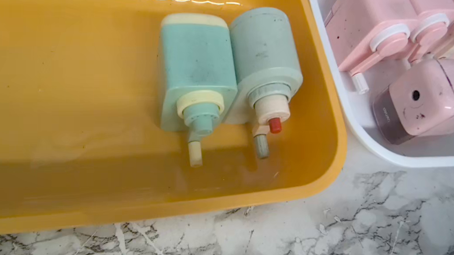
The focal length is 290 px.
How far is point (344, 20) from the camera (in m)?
0.310
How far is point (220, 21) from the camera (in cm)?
22.9
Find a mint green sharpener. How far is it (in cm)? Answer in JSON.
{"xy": [199, 89], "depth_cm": 20.6}
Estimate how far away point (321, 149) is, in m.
0.231
